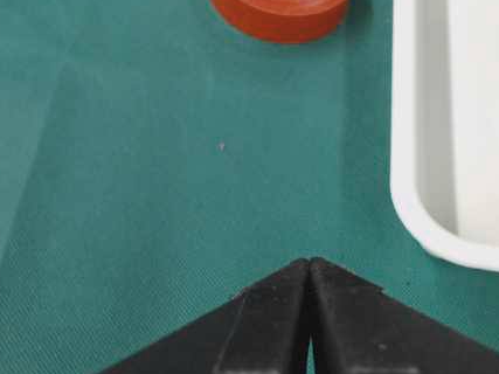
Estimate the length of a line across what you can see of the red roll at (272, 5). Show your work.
Real span ≈ 6.3 cm
Edge pixels: (213, 5), (346, 5)
Span in pixels = 346 − 213 = 133 px
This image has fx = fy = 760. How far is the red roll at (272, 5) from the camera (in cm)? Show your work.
Depth = focal length × real span / span in pixels = 760 × 6.3 / 133 = 36.0 cm
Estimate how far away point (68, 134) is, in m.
0.319
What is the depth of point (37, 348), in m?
0.272
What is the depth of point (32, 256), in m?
0.289
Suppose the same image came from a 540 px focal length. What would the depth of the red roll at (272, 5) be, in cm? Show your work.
Depth = focal length × real span / span in pixels = 540 × 6.3 / 133 = 25.6 cm
